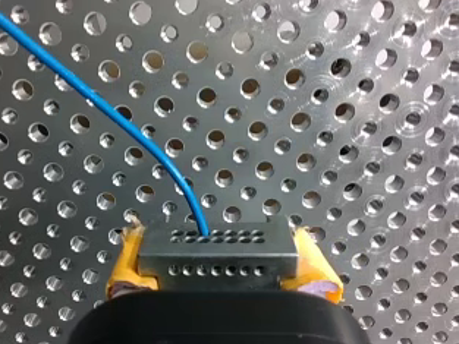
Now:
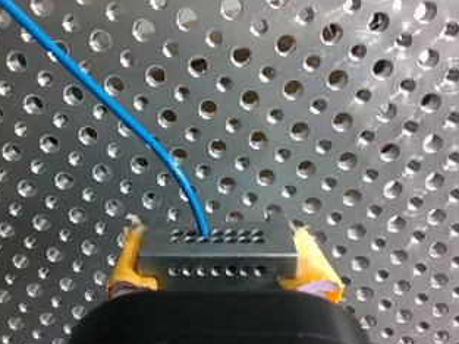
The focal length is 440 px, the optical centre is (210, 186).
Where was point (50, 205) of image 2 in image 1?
[38, 199]
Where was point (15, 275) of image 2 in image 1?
out of view
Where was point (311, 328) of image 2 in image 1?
on the gripper
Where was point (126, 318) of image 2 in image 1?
on the gripper
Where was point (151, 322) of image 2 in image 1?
on the gripper
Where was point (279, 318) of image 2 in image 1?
on the gripper
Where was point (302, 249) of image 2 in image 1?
on the gripper
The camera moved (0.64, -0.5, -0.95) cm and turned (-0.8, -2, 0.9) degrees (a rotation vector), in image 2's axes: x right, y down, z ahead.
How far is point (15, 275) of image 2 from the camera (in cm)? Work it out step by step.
In image 1: out of view, so can't triangulate
Depth by eye ≈ 24.8 cm
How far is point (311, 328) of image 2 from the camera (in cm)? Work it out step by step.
In image 1: it moves with the camera, so can't triangulate
Depth by eye ≈ 8.0 cm
